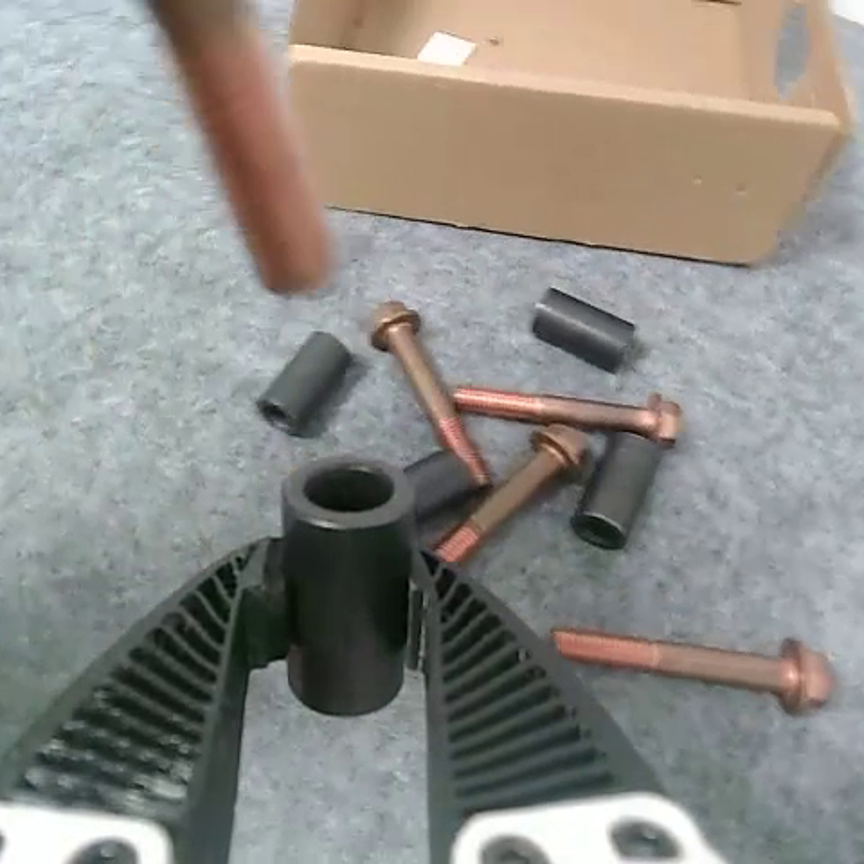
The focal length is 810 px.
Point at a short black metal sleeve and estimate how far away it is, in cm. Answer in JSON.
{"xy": [573, 324], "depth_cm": 28.4}
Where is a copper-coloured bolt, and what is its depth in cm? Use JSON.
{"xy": [800, 675], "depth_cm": 22.3}
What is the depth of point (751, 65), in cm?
37.3
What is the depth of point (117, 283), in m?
0.310
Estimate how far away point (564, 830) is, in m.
0.075
